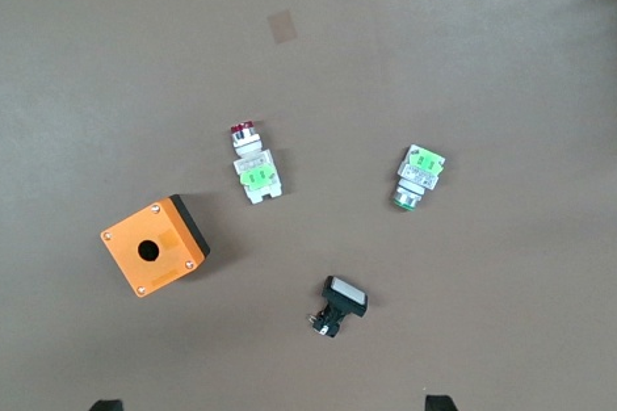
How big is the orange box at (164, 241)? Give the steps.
True size ≈ 8.6 cm
Endpoints: (120, 266), (194, 225)
Size in the image = sqrt((194 - 120)^2 + (266 - 225)^2) = 85 px
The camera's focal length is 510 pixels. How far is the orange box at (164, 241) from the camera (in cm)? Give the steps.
Depth = focal length * true size / size in the image = 510 * 8.6 / 85 = 51.6 cm
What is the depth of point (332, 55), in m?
0.525
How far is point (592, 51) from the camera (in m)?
0.516
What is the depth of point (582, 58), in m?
0.518
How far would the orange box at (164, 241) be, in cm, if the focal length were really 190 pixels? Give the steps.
Depth = focal length * true size / size in the image = 190 * 8.6 / 85 = 19.2 cm
